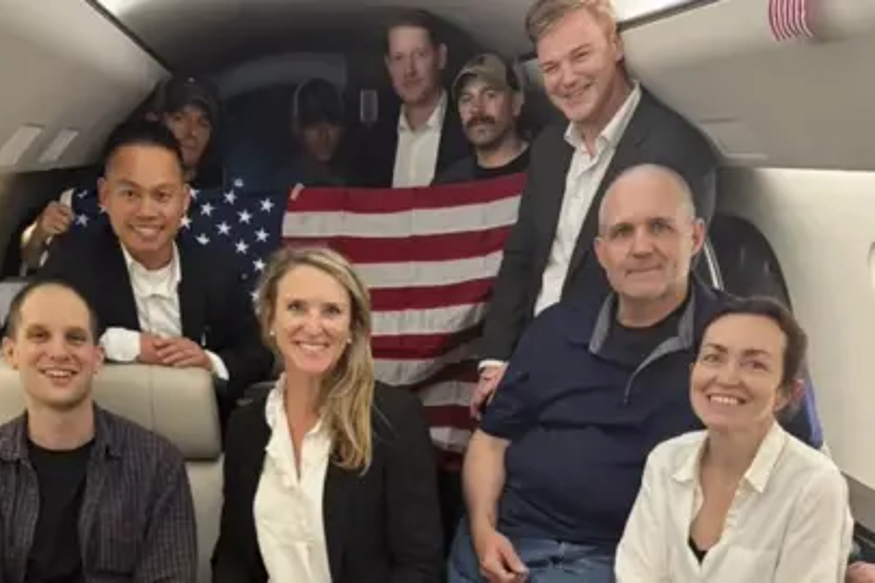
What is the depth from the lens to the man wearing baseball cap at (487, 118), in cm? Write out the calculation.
Opposite edges: (481, 53), (481, 179)
Actual size across the line of sight ≈ 30.8 cm
Apparent size = 179 − 53 = 126 px
Focal length ≈ 1210 px
Distance from the camera = focal length × actual size ÷ apparent size = 1210 × 30.8 ÷ 126 = 295.8 cm
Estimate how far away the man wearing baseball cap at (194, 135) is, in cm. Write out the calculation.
Opposite edges: (187, 76), (193, 187)
Actual size across the line of sight ≈ 30.1 cm
Apparent size = √((193 − 187)² + (187 − 76)²) = 111 px
Distance from the camera = focal length × actual size ÷ apparent size = 1210 × 30.1 ÷ 111 = 328.1 cm
